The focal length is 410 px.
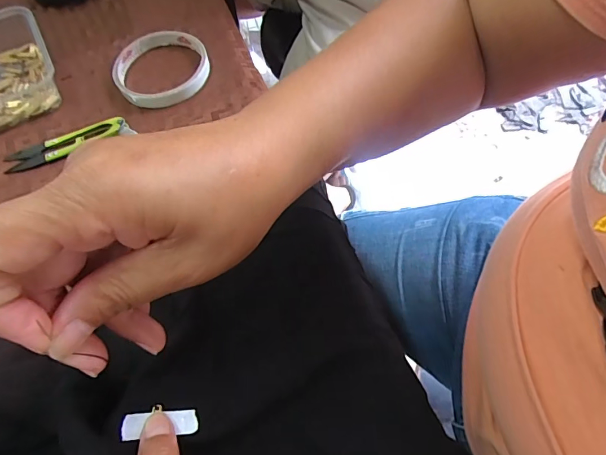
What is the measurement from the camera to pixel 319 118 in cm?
18.0

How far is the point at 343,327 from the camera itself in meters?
0.263

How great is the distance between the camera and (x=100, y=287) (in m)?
0.146

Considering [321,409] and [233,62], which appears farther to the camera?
[233,62]

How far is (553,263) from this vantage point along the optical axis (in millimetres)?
235

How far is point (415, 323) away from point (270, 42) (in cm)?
53.9

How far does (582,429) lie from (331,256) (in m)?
0.166

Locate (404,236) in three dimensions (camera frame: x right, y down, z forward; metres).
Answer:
(0.114, 0.010, 0.460)

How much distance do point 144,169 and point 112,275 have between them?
43 millimetres

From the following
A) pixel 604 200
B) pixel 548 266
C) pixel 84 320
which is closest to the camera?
pixel 84 320

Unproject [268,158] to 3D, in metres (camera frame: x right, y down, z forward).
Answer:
(-0.014, -0.027, 0.160)

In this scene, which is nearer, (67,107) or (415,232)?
(67,107)

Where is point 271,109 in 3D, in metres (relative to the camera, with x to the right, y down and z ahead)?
(-0.014, -0.052, 0.179)

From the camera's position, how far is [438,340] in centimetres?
40.6

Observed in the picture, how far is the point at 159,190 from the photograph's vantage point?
0.132 metres

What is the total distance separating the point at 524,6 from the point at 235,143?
16.5cm

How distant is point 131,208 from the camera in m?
0.129

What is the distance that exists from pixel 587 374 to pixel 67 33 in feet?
1.763

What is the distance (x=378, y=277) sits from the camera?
46.3 cm

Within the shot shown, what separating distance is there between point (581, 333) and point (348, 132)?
159 millimetres

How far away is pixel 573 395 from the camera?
0.204 meters

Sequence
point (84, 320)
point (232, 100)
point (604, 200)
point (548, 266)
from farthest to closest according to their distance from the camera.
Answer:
point (232, 100)
point (548, 266)
point (604, 200)
point (84, 320)
